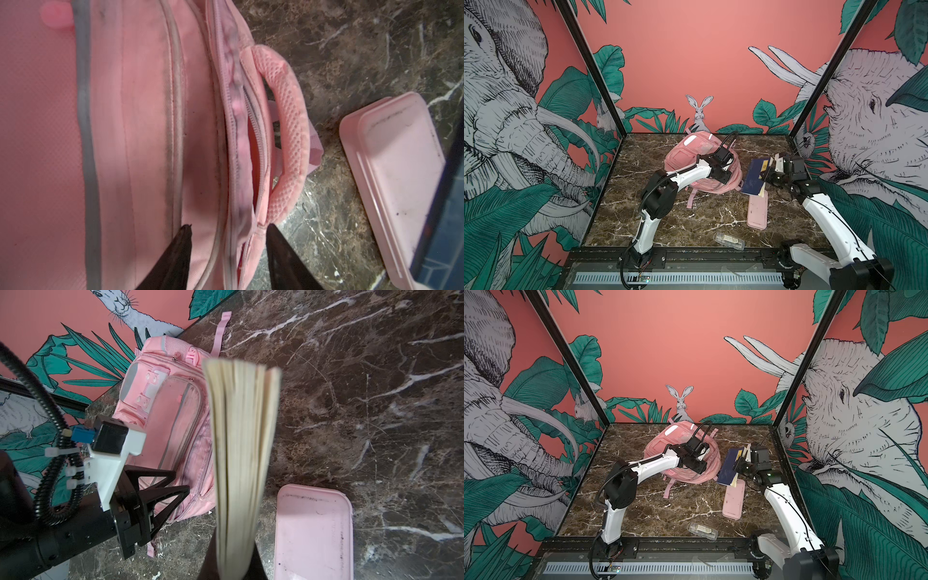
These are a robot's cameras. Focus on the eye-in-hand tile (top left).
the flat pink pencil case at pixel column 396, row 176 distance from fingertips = 18 centimetres
